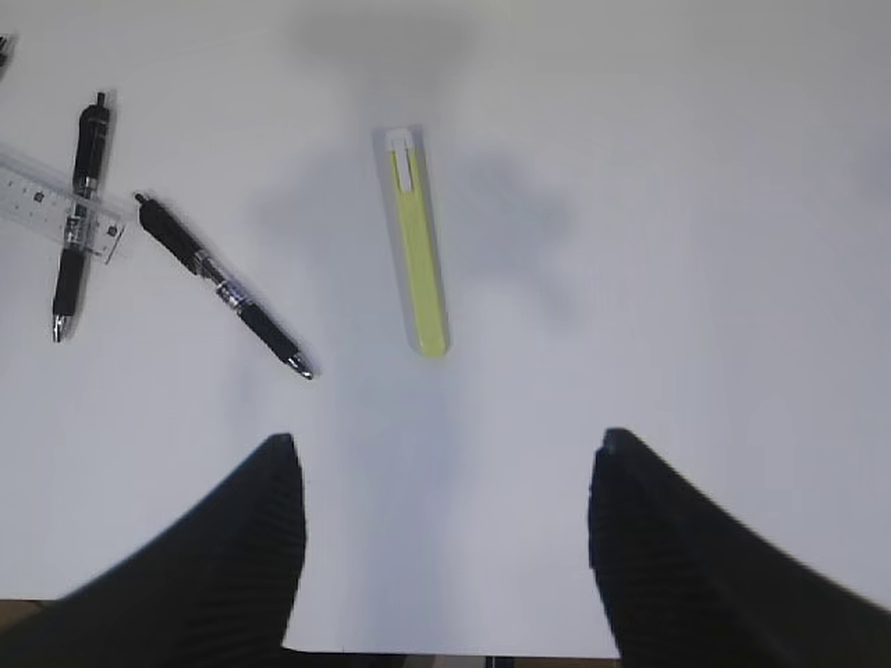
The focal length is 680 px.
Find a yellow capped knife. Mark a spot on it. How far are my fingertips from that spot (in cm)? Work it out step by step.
Where the fingertips would meet: pixel (441, 450), depth ≈ 12.1 cm
Yellow capped knife: pixel (419, 238), depth ≈ 37.5 cm
Ahead = object depth - fingertip depth = 37.5 - 12.1 = 25.4 cm
Right of the fingertips ≈ -1.4 cm
Down from the fingertips ≈ -6.3 cm
Straight-line distance = sqrt(ahead^2 + right^2 + down^2) = sqrt(25.4^2 + (-1.4)^2 + (-6.3)^2) = 26.2 cm
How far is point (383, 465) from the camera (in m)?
0.379
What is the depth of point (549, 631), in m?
0.364
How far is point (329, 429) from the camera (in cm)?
38.3
